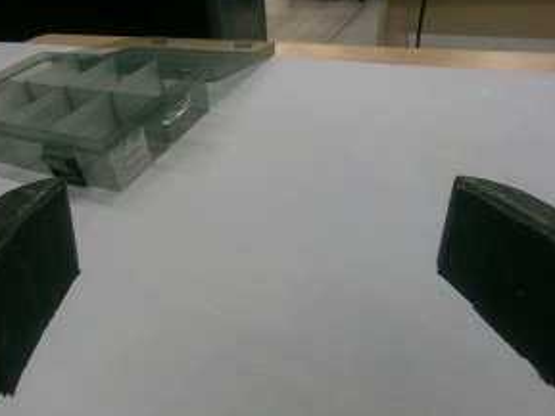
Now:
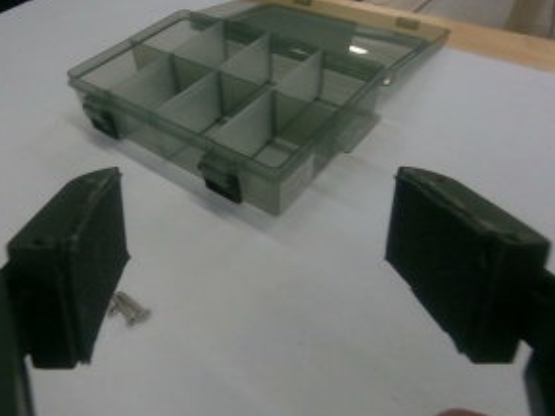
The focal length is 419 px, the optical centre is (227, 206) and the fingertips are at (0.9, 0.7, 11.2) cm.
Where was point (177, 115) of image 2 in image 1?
[27, 126]
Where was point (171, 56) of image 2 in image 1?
[26, 84]
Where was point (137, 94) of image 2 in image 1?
out of view
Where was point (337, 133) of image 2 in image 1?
[161, 114]
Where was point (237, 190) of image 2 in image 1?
[79, 174]
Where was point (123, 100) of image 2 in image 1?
out of view
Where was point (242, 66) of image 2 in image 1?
[90, 83]
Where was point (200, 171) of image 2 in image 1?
[45, 164]
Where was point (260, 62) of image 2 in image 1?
[108, 80]
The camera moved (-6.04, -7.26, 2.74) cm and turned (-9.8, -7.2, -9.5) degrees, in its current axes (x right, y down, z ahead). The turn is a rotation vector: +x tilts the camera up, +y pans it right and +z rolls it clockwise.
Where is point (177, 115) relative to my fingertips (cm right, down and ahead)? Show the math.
In image 1: (27, 126)
Lens distortion: small
Without the rotation = (27, 126) rotated by (9.8, 7.2, 9.5) degrees = (101, 26)
Disparity in y = 26 - 115 = -89 px
Pixels from centre = 26 - 206 = -180 px
Depth = (focal length * move down - pixels from centre * move ahead) / disparity = (419 * (-7.26) - (-180) * 2.74) / (-89) = (-3041.94 - (-493.2)) / (-89) = -2548.74 / (-89) = 28.6 cm
Right of the camera = (x - centre x) * depth / focal length = (177 - 227) * 28.6 / 419 = -3.4 cm
Down from the camera = (y - centre y) * depth / focal length = (115 - 206) * 28.6 / 419 = -6.2 cm
Offset = (right, down, depth) - fingertips = (-3.4, -6.2, 28.6) - (0.9, 0.7, 11.2) = (-4.3, -6.9, 17.4) cm
Between the fingers? no
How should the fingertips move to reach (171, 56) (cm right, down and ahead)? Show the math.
In image 1: (26, 84)
Lens distortion: small
Without the rotation = (26, 84) rotated by (9.8, 7.2, 9.5) degrees = (104, -19)
Disparity in y = -19 - 56 = -75 px
Pixels from centre = -19 - 206 = -225 px
Depth = (focal length * move down - pixels from centre * move ahead) / disparity = (419 * (-7.26) - (-225) * 2.74) / (-75) = (-3041.94 - (-616.5)) / (-75) = -2425.44 / (-75) = 32.3 cm
Right of the camera = (x - centre x) * depth / focal length = (171 - 227) * 32.3 / 419 = -4.3 cm
Down from the camera = (y - centre y) * depth / focal length = (56 - 206) * 32.3 / 419 = -11.6 cm
Offset = (right, down, depth) - fingertips = (-4.3, -11.6, 32.3) - (0.9, 0.7, 11.2) = (-5.2, -12.3, 21.1) cm
Between the fingers? no
